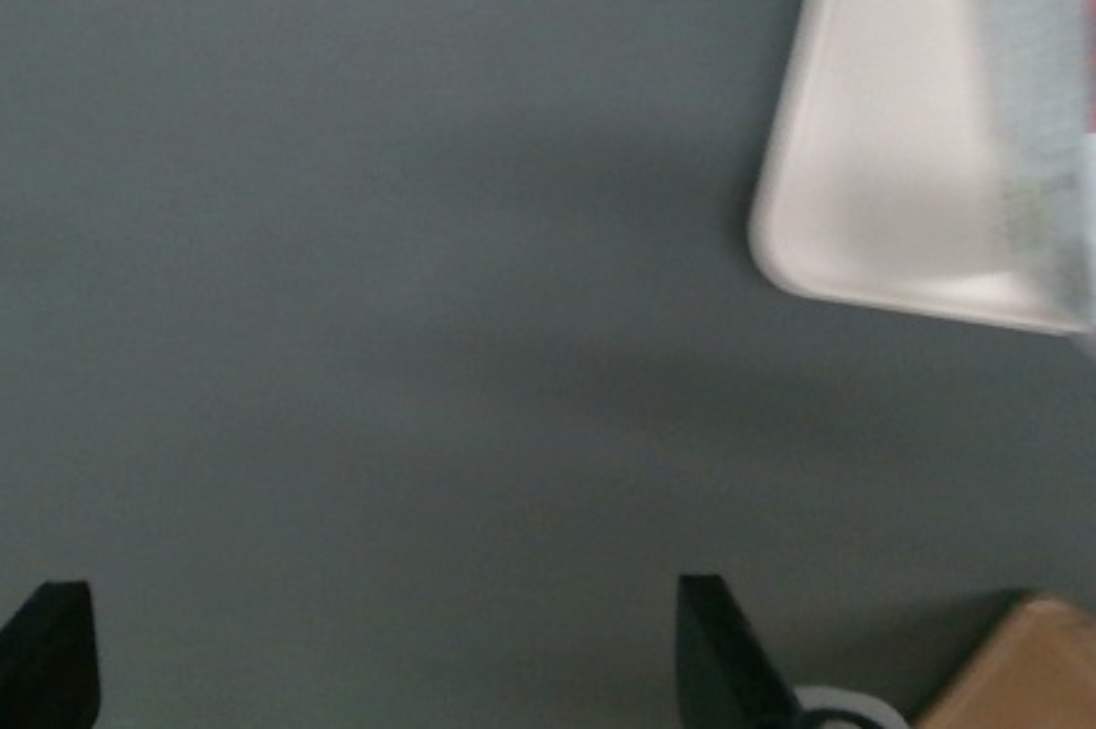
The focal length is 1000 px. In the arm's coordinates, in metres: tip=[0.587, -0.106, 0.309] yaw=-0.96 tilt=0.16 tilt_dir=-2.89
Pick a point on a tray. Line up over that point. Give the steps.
Tray: at (881, 127)
Spot straight below the gripper: (457, 171)
Gap right in the image ~ 0.185 m
Gap up in the image ~ 0.022 m
Image right, in the arm's axes = (cos(yaw), sin(yaw)) = (cos(-0.96), sin(-0.96)) = (0.574, -0.819)
Image up, in the arm's axes = (-sin(yaw), cos(yaw)) = (0.819, 0.574)
Move = gap right * image right + gap up * image up = 0.185 * (0.574, -0.819) + 0.022 * (0.819, 0.574) = (0.124, -0.139) m
Target = tip + move = (0.587, -0.106) + (0.124, -0.139) = (0.711, -0.245) m
Length of the move = sqrt(0.124**2 + (-0.139)**2) = 0.186 m
Lined up already (within 0.02 m)? 0.186 >= 0.02, so no
